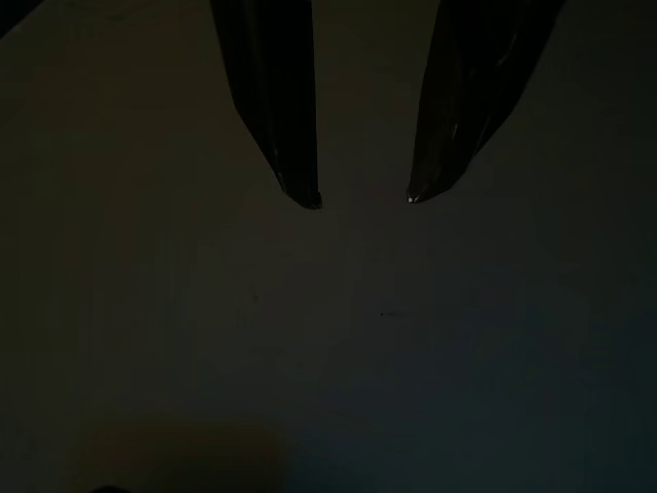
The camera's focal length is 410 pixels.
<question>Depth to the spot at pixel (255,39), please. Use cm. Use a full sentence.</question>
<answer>The spot at pixel (255,39) appears at a camera distance of 6.6 centimeters.</answer>
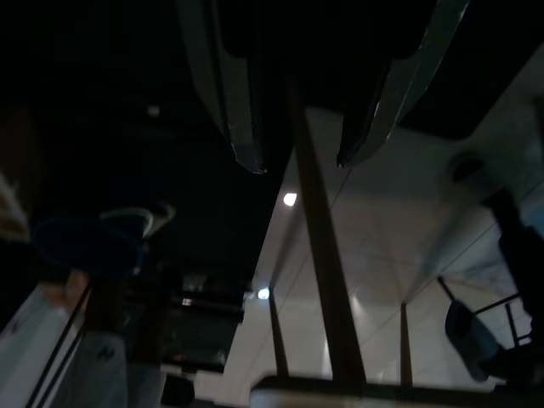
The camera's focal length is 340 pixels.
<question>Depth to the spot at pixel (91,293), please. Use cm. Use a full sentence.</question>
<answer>The spot at pixel (91,293) appears at a camera distance of 108.7 centimeters.</answer>
